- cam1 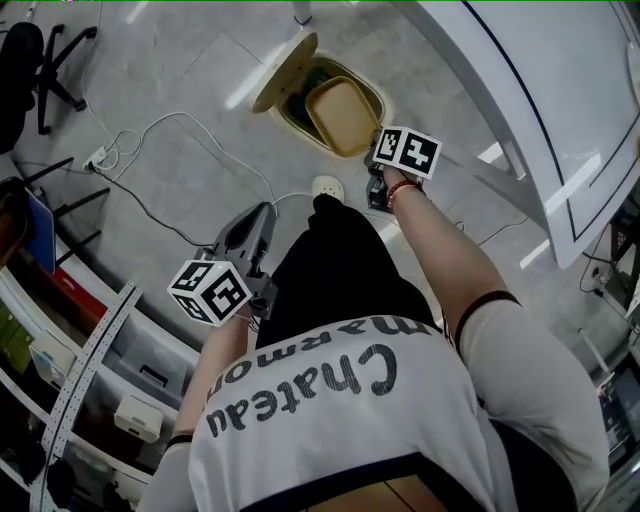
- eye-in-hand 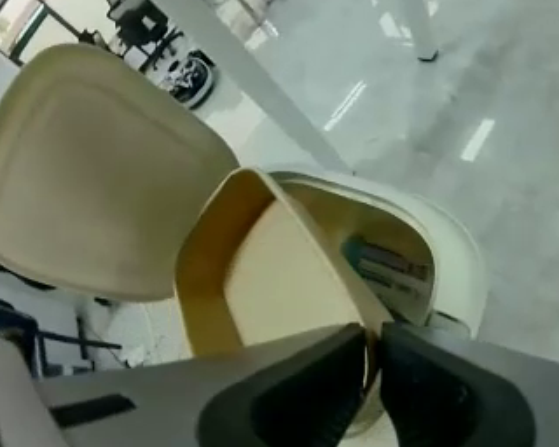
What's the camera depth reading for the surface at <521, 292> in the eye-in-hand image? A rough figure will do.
About 15 in
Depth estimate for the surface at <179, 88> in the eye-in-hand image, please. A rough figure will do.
About 67 in
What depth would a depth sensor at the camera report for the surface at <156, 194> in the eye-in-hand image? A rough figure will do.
About 10 in
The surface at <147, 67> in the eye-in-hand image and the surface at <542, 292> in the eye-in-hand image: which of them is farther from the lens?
The surface at <147, 67> in the eye-in-hand image
